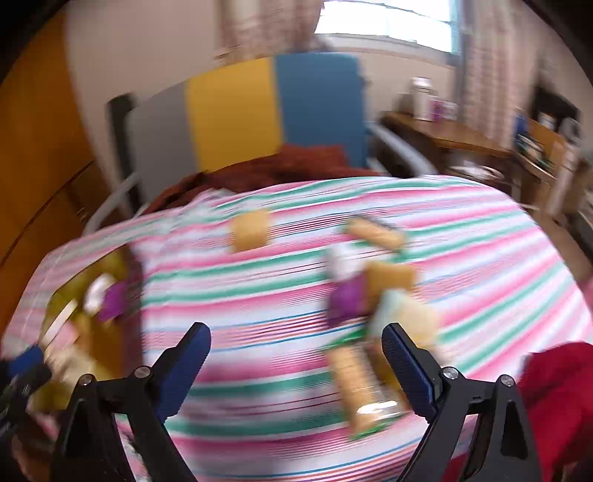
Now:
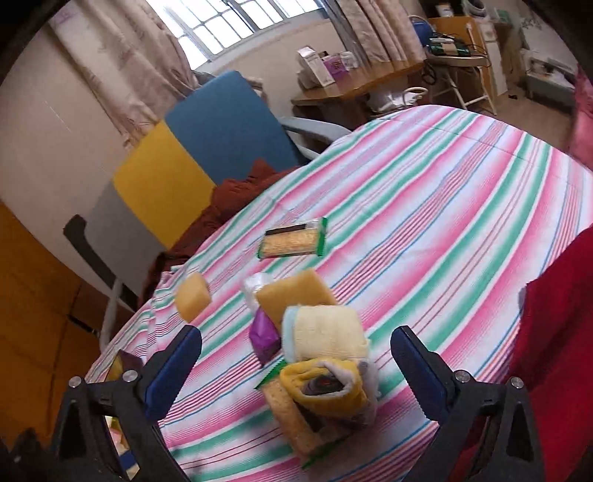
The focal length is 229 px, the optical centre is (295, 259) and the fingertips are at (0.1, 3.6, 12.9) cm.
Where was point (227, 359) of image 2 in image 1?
[281, 307]
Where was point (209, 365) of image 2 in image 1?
[255, 306]
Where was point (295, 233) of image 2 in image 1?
[381, 228]
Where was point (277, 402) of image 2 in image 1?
[345, 369]
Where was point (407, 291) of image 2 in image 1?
[461, 318]
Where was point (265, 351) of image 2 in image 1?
[343, 316]
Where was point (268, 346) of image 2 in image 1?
[351, 313]
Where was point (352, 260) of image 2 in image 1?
[427, 276]
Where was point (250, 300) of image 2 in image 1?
[334, 263]
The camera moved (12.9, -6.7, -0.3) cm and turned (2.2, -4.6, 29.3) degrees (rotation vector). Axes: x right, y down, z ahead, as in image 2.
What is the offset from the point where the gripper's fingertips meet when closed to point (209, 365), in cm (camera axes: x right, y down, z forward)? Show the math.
Match in image 1: (255, 306)
Lens distortion: too large to triangulate
Depth: about 28.5 cm
Right of the camera: about -12.2 cm
Down from the camera: about 15.1 cm
Offset = (right, down, depth) - fingertips = (-12.2, 15.1, 28.5) - (0.1, 3.6, 12.9) = (-12.3, 11.5, 15.6) cm
Is that point where the fingertips would close? no
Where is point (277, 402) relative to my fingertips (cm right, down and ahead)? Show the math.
Match in image 1: (345, 369)
Lens distortion: too large to triangulate
Depth: about 18.8 cm
Right of the camera: about -1.7 cm
Down from the camera: about 13.7 cm
Offset = (right, down, depth) - fingertips = (-1.7, 13.7, 18.8) - (0.1, 3.6, 12.9) = (-1.8, 10.1, 5.9) cm
Is that point where the fingertips would close? no
